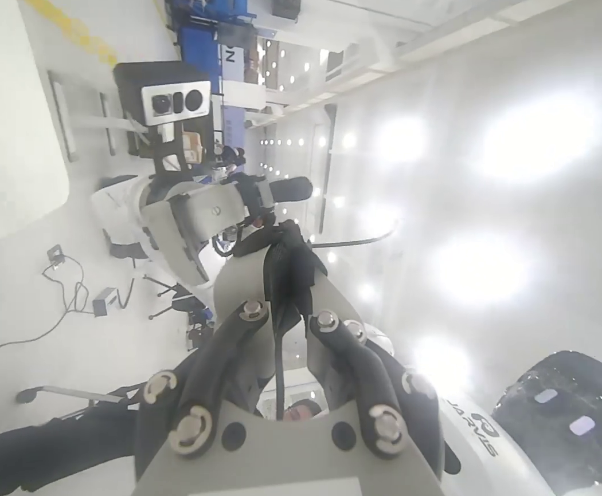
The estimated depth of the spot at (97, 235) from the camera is 1.9 metres.
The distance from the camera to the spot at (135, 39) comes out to 2.9 metres.
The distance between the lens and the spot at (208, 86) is 0.2 metres.
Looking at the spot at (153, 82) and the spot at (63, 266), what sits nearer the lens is the spot at (153, 82).
